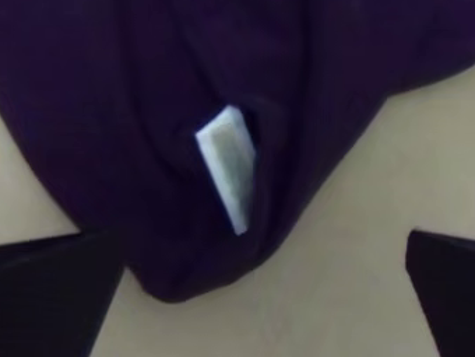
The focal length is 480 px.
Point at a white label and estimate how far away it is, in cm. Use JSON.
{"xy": [228, 165], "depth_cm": 17.2}
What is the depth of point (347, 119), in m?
0.19
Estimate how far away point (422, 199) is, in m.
0.21
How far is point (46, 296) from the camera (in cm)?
7.2
